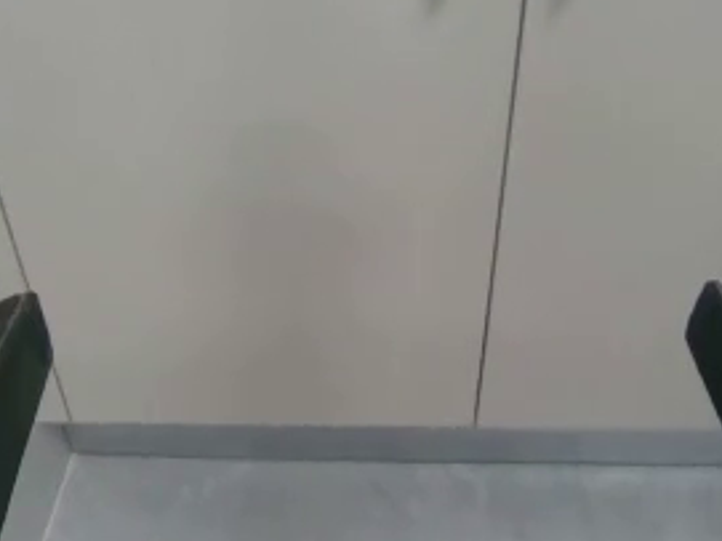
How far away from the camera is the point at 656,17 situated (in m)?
0.59

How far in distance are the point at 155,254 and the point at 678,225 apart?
420mm

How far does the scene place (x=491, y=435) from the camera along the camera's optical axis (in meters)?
0.91

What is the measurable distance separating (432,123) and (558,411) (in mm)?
328

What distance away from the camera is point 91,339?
76.8cm

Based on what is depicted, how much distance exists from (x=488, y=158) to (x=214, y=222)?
22.0 cm

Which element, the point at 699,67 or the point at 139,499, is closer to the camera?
the point at 699,67

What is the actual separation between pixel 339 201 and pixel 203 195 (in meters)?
0.11

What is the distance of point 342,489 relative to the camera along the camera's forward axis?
0.90m

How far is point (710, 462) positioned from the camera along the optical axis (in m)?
0.92

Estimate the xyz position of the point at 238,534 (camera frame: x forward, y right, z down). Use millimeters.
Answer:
(861, -127, 274)

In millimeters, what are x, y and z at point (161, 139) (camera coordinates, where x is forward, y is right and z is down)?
(652, -151, -97)

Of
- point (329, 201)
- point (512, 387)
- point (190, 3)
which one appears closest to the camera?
point (190, 3)

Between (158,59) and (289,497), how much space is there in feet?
1.58

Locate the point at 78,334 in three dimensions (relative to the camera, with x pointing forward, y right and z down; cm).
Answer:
(76.8, -25.8, 5.9)

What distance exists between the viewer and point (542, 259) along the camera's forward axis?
2.342 feet

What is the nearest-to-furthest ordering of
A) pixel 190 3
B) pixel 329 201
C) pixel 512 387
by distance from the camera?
pixel 190 3
pixel 329 201
pixel 512 387

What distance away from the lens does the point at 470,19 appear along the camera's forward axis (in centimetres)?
59.9

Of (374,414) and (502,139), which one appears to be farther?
(374,414)

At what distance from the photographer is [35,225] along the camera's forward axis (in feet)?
2.29

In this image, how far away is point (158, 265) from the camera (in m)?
0.72

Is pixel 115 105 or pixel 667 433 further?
pixel 667 433

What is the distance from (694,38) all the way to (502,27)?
128mm
